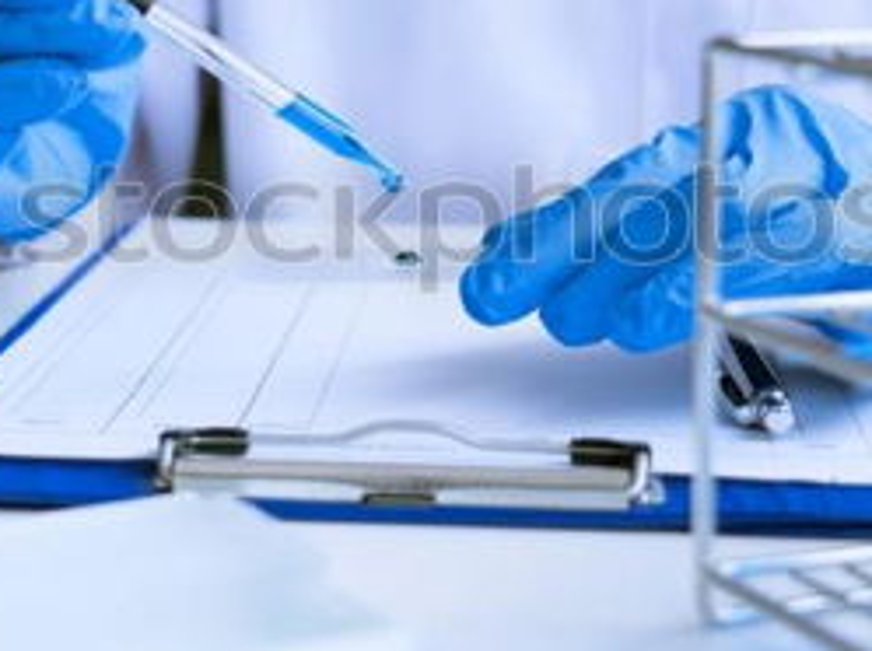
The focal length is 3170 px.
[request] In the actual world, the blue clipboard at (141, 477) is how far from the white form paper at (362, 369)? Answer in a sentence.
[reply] The blue clipboard at (141, 477) and the white form paper at (362, 369) are 0.099 m apart.
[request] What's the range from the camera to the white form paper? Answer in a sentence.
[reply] The picture puts the white form paper at a depth of 0.759 m.
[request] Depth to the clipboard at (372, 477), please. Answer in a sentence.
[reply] The picture puts the clipboard at (372, 477) at a depth of 0.665 m.
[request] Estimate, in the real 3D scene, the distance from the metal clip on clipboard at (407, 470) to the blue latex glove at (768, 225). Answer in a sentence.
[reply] The real-world distance between the metal clip on clipboard at (407, 470) and the blue latex glove at (768, 225) is approximately 0.123 m.
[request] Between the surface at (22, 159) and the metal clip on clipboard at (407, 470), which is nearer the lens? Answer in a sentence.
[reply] Comparing the metal clip on clipboard at (407, 470) with the surface at (22, 159), the nearer to the camera is the metal clip on clipboard at (407, 470).
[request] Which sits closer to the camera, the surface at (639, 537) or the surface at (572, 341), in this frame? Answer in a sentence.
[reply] Comparing the surface at (639, 537) with the surface at (572, 341), the nearer to the camera is the surface at (639, 537).
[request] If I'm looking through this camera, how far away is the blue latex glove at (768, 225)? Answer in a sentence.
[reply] The camera sees the blue latex glove at (768, 225) at a depth of 0.739 m.
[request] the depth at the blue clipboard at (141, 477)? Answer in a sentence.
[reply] By my estimate, the blue clipboard at (141, 477) is 0.673 m from the camera.
